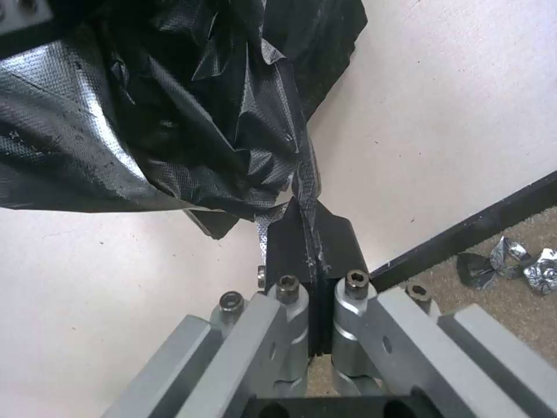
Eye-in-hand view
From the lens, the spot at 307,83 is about 27.0 cm away.
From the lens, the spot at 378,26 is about 30.1 cm away.
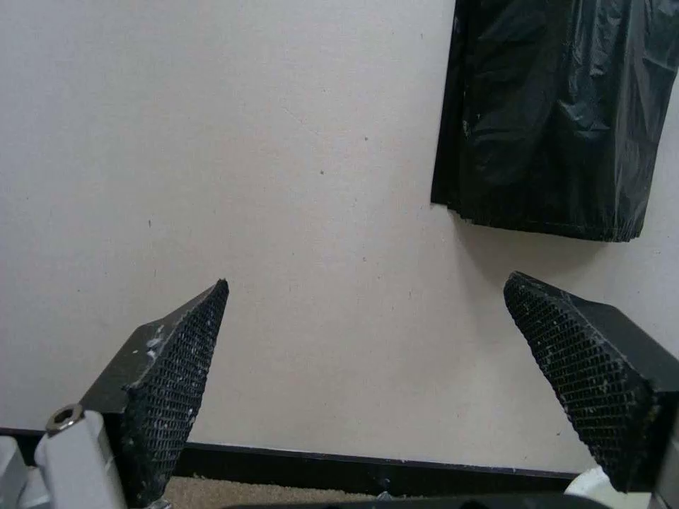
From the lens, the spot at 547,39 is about 39.4 cm away.
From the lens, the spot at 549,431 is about 59.8 cm away.
